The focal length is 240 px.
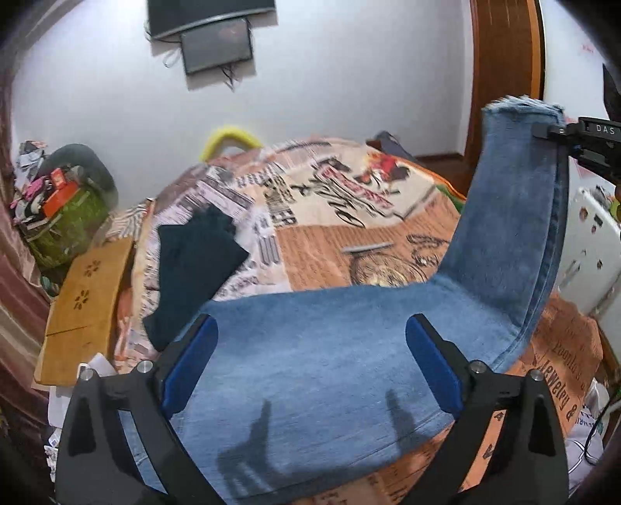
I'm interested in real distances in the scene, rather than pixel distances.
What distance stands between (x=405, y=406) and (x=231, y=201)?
25.29 inches

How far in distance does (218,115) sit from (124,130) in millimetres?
643

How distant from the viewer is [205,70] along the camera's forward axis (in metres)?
1.00

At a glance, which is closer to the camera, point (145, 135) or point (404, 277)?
point (404, 277)

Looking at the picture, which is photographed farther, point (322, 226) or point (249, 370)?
point (322, 226)

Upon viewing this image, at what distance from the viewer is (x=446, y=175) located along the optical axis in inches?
69.46

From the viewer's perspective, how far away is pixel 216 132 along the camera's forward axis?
1286mm

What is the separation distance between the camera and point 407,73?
1358 millimetres

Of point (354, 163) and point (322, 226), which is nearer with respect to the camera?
point (322, 226)

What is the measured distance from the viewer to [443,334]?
23.7 centimetres

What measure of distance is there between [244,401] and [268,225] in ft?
1.00

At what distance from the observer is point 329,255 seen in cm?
38.4

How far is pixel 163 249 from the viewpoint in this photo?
48.0cm

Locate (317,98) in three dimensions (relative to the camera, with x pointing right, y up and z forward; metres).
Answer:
(0.040, 1.008, 1.352)

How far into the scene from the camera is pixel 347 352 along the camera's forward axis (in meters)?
0.23

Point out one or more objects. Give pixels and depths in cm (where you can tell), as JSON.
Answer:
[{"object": "wooden board", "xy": [85, 303]}, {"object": "screen", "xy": [209, 35]}, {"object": "white appliance", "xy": [594, 248]}, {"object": "printed bedspread", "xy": [330, 217], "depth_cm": 46.1}, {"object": "door", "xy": [504, 78]}, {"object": "dark folded garment", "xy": [193, 264], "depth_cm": 41.5}]

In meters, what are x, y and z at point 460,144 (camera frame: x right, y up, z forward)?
(1.527, 1.096, 1.932)

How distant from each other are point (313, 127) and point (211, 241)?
137.7 centimetres
